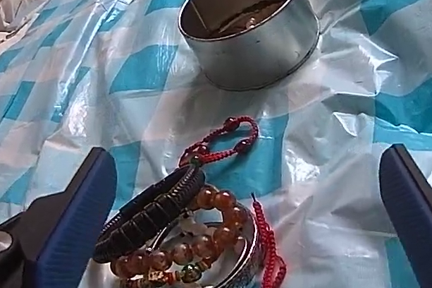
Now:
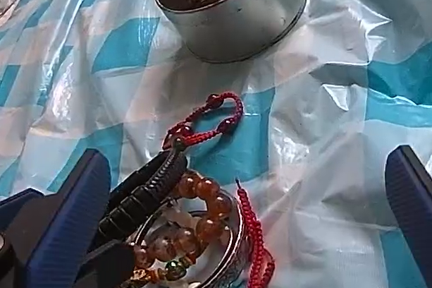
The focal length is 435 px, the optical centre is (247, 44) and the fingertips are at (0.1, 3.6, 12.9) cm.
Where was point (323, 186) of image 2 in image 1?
[332, 200]
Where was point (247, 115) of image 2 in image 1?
[262, 138]
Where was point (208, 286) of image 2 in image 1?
[223, 287]
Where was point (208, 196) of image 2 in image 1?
[225, 207]
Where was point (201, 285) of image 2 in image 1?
[215, 287]
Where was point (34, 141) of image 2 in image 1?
[48, 154]
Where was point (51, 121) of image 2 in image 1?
[66, 136]
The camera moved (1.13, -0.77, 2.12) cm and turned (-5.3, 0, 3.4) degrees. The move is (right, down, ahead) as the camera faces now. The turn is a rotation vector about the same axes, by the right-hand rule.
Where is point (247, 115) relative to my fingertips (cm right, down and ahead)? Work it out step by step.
In image 1: (262, 138)
Lens distortion: small
With the camera's turn undone = (262, 138) rotated by (5.3, 0, -3.4) degrees = (266, 96)
Shift in x = 266 − 247 = 19 px
Pixels from centre = 266 − 247 = 19 px
Depth = (focal length × move right − pixels from centre × move ahead) / shift = (435 × 1.13 − 19 × 2.12) / 19 = (491.55 − 40.28) / 19 = 451.27 / 19 = 23.8 cm
Right of the camera = (x − centre x) × depth / focal length = (247 − 247) × 23.8 / 435 = 0.0 cm
Down from the camera = (y − centre y) × depth / focal length = (115 − 44) × 23.8 / 435 = 3.9 cm
From the fingertips = (right, down, depth) − fingertips = (0.0, 3.9, 23.8) − (0.1, 3.6, 12.9) = (-0.1, 0.3, 10.9) cm
Is that point where the fingertips would close? no
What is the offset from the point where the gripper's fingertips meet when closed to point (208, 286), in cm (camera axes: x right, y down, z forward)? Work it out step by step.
In image 1: (223, 287)
Lens distortion: large, but it mostly cancels out here
With the camera's turn undone = (223, 287) rotated by (5.3, 0, -3.4) degrees = (237, 238)
Shift in y = 238 − 286 = -48 px
Pixels from centre = 238 − 44 = 194 px
Depth = (focal length × move down − pixels from centre × move ahead) / shift = (435 × (-0.77) − 194 × 2.12) / (-48) = (-334.95 − 411.28) / (-48) = -746.23 / (-48) = 15.5 cm
Right of the camera ≈ -1.6 cm
Down from the camera ≈ 9.7 cm
From the fingertips = (right, down, depth) − fingertips = (-1.6, 9.7, 15.5) − (0.1, 3.6, 12.9) = (-1.7, 6.1, 2.6) cm
Is that point where the fingertips would close? no
